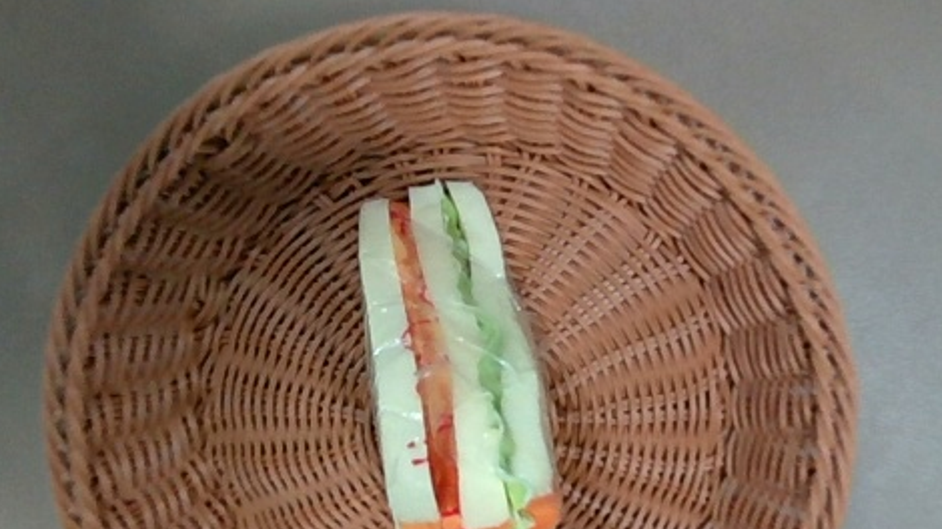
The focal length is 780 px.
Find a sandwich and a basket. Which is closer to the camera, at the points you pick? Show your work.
Sandwich: at (457, 381), depth ~ 23.1 cm
Basket: at (185, 377), depth ~ 31.7 cm
Depths: 23.1 < 31.7
Closer to the camera: sandwich
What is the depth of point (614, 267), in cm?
30.6
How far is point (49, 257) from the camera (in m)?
0.326
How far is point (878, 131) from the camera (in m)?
0.308
